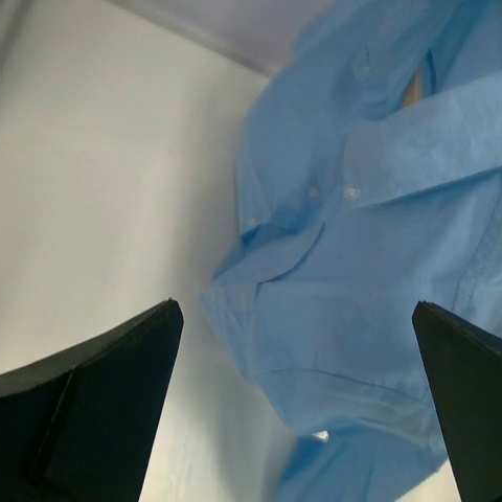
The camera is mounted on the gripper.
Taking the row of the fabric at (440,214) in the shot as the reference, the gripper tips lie below it.
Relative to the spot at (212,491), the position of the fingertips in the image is higher.
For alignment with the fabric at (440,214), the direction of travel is right.
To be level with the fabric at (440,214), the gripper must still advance 8.1 cm.
